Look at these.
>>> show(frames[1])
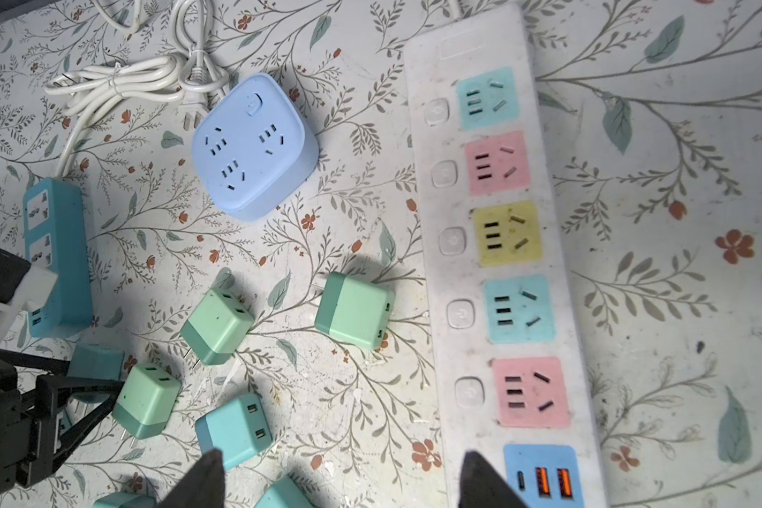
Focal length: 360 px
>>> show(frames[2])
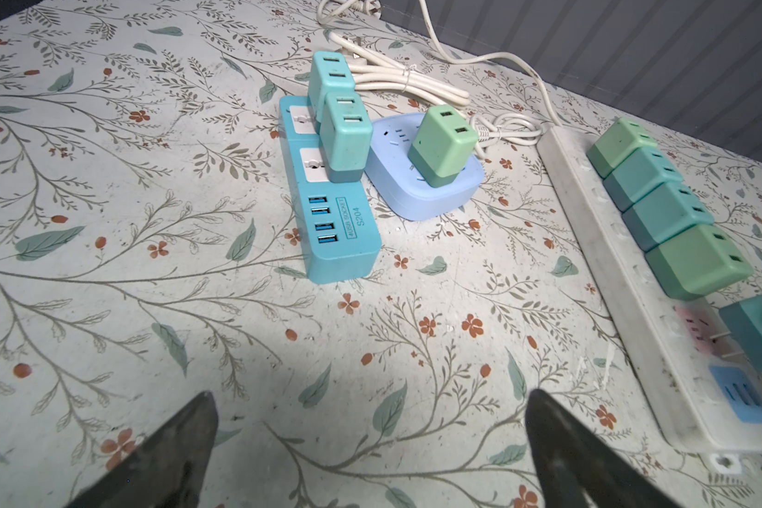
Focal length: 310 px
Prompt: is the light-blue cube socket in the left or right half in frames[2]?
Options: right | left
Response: right

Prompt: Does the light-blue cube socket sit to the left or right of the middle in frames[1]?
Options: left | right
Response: left

